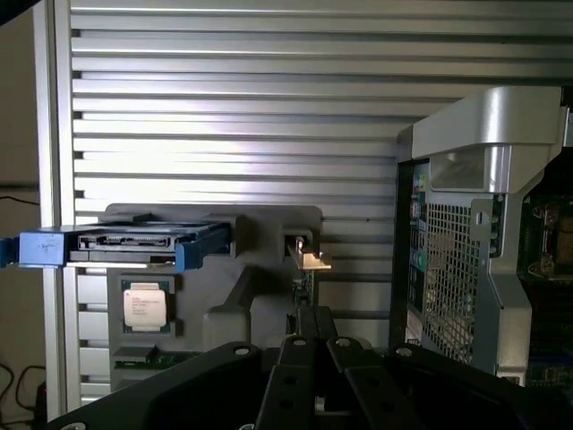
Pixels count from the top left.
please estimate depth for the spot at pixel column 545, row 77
33.9 centimeters
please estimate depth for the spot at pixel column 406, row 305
34.5 centimeters
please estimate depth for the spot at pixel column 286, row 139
35.4 centimeters
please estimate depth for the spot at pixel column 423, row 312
30.7 centimeters
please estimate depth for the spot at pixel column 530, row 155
18.5 centimeters
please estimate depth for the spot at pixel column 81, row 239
20.6 centimeters
